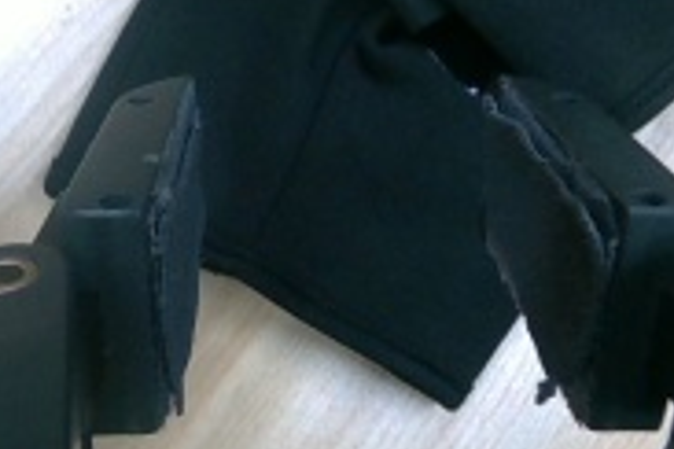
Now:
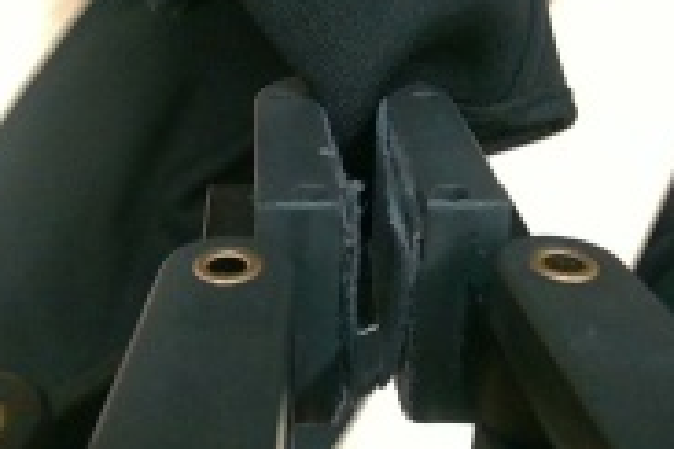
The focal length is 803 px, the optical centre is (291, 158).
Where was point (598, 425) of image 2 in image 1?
on the gripper
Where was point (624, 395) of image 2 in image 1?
on the gripper
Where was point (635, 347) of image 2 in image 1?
on the gripper
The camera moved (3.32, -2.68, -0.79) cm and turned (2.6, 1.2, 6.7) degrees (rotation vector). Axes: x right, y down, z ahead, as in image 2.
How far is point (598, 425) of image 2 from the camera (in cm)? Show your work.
Match in image 1: it moves with the camera, so can't triangulate
Depth ≈ 5.6 cm
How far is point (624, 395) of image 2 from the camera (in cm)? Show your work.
Match in image 1: it moves with the camera, so can't triangulate
Depth ≈ 5.9 cm
